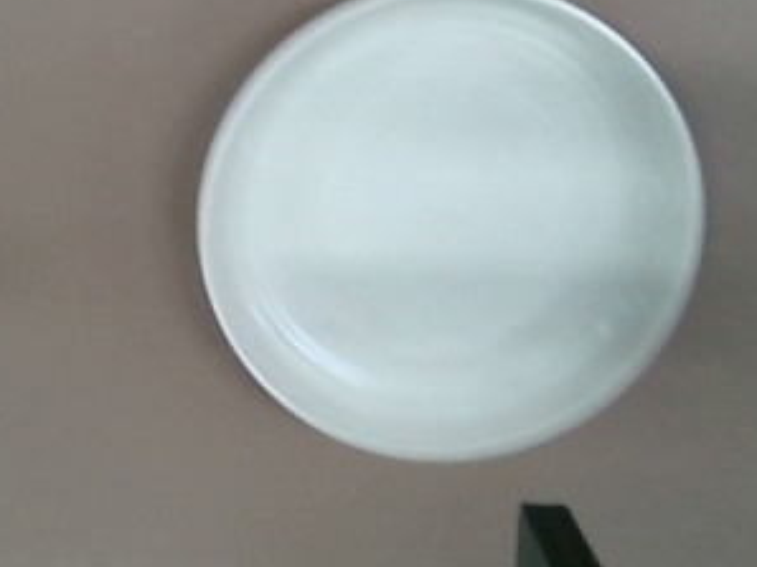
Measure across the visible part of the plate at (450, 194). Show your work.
True size ~ 19.8 cm
Edges: (199, 218), (702, 218)
Size in the image = 702 - 199 = 503 px
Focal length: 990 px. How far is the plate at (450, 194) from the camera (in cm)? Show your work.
Distance = focal length * true size / size in the image = 990 * 19.8 / 503 = 39.0 cm
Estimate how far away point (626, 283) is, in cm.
40.5
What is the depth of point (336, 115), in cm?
38.9
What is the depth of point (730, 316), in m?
0.42
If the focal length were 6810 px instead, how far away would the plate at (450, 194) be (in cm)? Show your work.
Distance = focal length * true size / size in the image = 6810 * 19.8 / 503 = 268.1 cm
